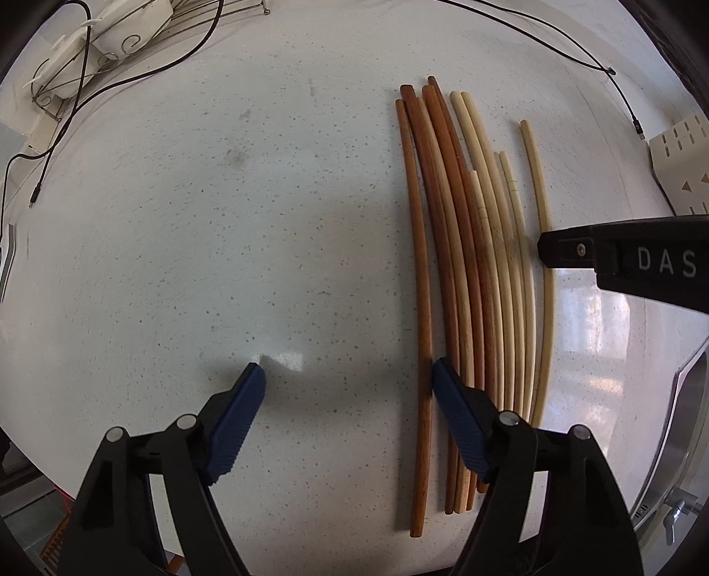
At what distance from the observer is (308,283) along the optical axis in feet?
0.406

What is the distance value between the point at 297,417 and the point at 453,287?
0.095 metres

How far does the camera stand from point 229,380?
11.9cm

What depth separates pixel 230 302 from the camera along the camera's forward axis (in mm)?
122

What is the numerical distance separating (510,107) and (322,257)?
16.5 cm

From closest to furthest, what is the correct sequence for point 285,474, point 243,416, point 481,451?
point 481,451, point 243,416, point 285,474

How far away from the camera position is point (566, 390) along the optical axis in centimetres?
12.1

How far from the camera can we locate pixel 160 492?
11.1 cm

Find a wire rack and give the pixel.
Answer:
(106, 61)

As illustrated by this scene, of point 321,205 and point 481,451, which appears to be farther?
point 321,205

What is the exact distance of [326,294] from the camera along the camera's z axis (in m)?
0.124

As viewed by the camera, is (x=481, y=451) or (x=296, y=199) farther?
(x=296, y=199)

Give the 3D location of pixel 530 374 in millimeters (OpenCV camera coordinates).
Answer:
(94, 45, 118)

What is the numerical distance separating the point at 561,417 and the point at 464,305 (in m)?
0.106

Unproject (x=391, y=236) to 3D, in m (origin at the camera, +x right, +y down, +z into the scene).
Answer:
(0.017, -0.024, 0.126)

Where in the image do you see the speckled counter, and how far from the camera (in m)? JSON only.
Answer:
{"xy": [220, 221], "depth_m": 0.126}

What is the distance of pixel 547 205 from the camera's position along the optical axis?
12.7 centimetres

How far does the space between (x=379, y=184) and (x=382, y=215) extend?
0.64 inches

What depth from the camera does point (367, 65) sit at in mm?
136
